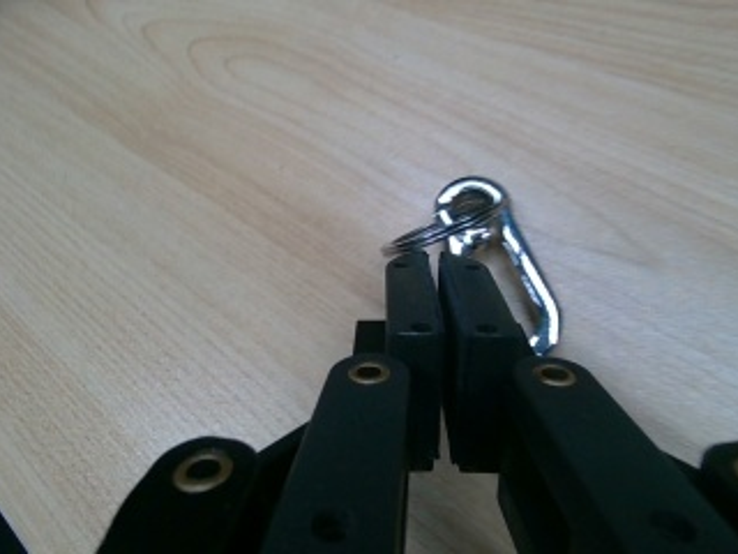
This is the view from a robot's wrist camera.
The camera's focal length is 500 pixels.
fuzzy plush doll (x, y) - no fuzzy plush doll in view
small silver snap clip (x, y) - <524, 282>
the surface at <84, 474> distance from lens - 121 millimetres
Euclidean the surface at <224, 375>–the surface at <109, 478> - 35 millimetres
